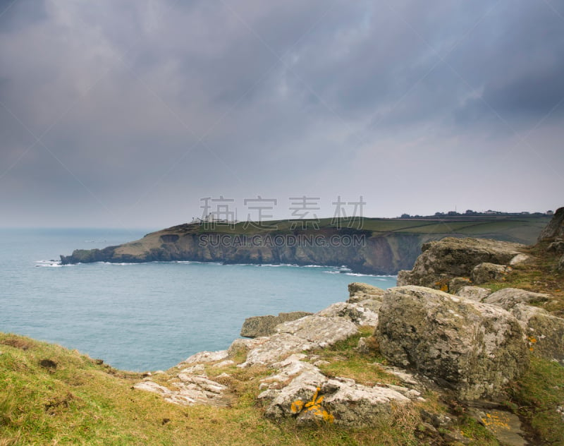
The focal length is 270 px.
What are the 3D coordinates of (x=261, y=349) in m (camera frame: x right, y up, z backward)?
(-1.14, -6.95, -14.59)

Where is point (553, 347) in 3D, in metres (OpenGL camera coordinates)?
(9.90, -4.53, -9.67)

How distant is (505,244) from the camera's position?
24656mm

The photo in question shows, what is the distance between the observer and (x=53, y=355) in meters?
10.1

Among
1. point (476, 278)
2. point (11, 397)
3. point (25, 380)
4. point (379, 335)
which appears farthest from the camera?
point (476, 278)

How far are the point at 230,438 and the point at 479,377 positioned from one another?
7614mm

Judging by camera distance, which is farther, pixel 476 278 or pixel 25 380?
pixel 476 278

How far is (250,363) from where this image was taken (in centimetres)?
1328

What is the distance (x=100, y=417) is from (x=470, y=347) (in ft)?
33.9

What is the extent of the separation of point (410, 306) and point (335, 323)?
235 inches

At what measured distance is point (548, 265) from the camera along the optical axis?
17.8m

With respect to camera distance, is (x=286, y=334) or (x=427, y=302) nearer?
(x=427, y=302)

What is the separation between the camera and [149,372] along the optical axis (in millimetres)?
12727

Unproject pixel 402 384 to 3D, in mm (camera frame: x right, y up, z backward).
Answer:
(3788, -5069, -8320)

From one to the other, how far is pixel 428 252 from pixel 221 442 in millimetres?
22766

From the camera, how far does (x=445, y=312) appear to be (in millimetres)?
9164

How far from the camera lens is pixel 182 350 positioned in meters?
50.1

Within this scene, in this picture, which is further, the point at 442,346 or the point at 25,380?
the point at 442,346

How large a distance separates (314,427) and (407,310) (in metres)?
5.27

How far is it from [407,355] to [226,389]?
6926mm

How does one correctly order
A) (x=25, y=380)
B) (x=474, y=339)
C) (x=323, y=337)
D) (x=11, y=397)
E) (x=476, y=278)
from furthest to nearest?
1. (x=476, y=278)
2. (x=323, y=337)
3. (x=474, y=339)
4. (x=25, y=380)
5. (x=11, y=397)

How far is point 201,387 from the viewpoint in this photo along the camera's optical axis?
34.3 feet

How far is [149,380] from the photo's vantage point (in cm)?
1050
